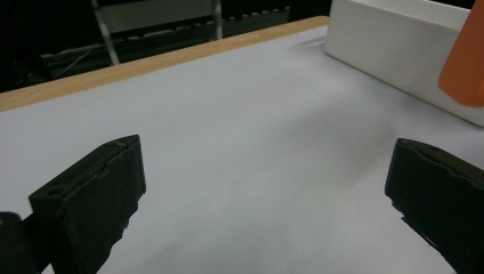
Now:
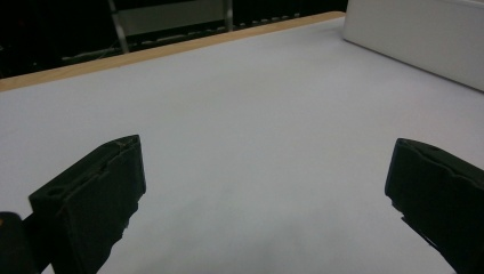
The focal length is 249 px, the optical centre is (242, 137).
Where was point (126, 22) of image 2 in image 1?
[110, 18]
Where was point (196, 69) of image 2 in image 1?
[170, 91]
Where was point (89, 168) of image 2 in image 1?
on the gripper
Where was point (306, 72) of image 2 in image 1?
[284, 94]
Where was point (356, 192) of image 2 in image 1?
[323, 245]
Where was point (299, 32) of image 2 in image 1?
[281, 44]
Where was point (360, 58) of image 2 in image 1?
[340, 76]
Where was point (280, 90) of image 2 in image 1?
[255, 117]
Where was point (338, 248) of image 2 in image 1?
out of view
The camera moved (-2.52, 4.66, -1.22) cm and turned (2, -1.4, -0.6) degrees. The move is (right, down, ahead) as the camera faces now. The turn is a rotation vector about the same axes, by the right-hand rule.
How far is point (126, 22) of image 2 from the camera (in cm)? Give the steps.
In image 1: (110, 18)
Lens distortion: small
With the camera's turn undone = (110, 18) rotated by (-2, 1.4, 0.6) degrees = (121, 29)
Disparity in y = 29 - 22 = 7 px, too small to triangulate
Depth ≈ 150.9 cm
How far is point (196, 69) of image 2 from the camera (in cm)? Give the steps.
In image 1: (170, 91)
Lens distortion: small
With the camera's turn undone = (170, 91) rotated by (-2, 1.4, 0.6) degrees = (177, 100)
Disparity in y = 100 - 69 = 31 px
Pixels from centre = 100 - 137 = -37 px
Depth = (focal length · move down - pixels from centre · move ahead) / disparity = (249 · 4.66 - (-37) · (-1.22)) / 31 = (1160.34 - 45.14) / 31 = 1115.2 / 31 = 36.0 cm
